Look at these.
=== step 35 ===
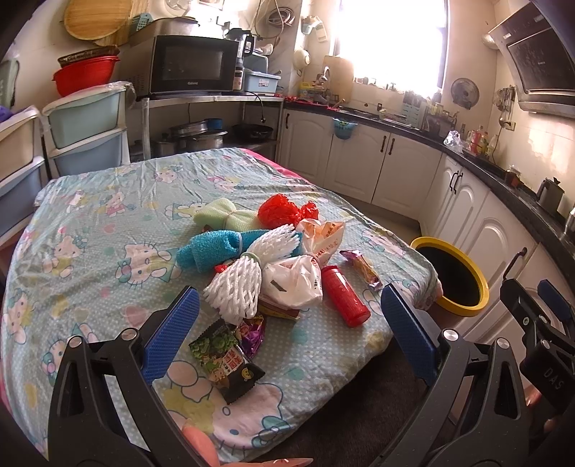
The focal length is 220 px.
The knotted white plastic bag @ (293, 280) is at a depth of 23 centimetres.
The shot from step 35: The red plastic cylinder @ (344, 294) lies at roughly 26 centimetres from the camera.
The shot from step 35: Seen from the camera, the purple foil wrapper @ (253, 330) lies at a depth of 21 centimetres.
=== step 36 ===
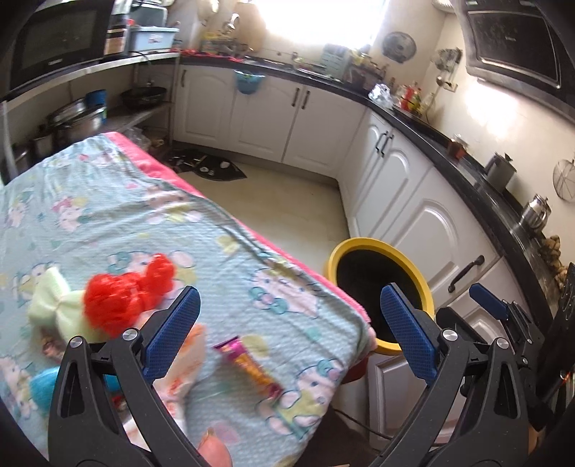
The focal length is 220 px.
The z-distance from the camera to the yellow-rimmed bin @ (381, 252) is 49 centimetres.
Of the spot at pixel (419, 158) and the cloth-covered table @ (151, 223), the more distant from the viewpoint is the spot at pixel (419, 158).
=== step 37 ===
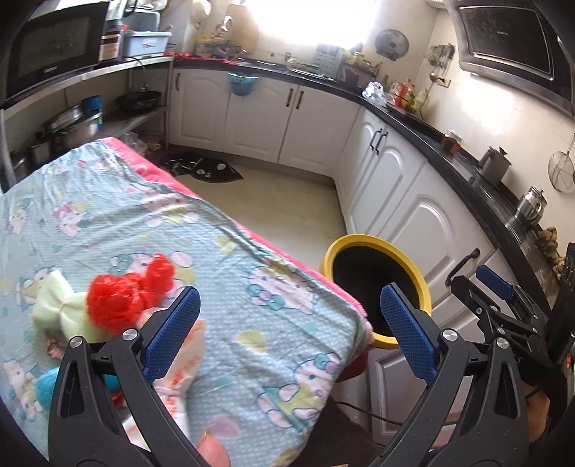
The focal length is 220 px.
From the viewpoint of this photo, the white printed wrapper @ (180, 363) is 15 centimetres away.
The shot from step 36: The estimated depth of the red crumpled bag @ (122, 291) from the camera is 16 centimetres.
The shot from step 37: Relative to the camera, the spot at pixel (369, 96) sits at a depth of 118 centimetres.
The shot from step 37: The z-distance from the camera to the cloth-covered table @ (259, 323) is 25 centimetres.
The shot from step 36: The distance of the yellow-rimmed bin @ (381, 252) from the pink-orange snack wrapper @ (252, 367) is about 41 centimetres.
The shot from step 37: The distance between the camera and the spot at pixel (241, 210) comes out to 123 centimetres.
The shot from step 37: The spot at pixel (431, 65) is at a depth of 112 centimetres.
